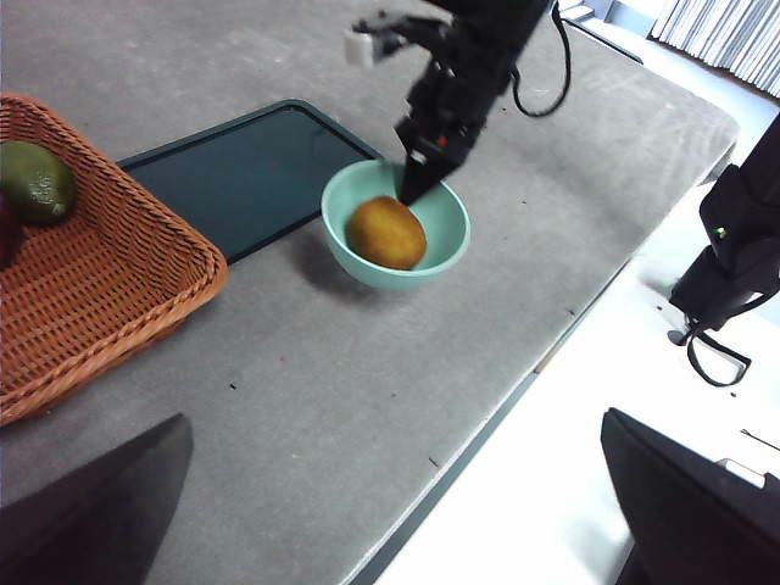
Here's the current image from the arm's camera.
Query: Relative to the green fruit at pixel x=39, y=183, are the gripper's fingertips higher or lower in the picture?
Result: lower
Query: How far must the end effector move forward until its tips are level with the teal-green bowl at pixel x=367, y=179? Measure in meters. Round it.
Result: 0.39
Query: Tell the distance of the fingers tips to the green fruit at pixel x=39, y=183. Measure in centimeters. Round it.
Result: 43
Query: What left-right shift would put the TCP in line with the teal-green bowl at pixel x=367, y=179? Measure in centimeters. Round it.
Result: 3 to the left
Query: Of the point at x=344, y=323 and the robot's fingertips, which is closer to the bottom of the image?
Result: the robot's fingertips
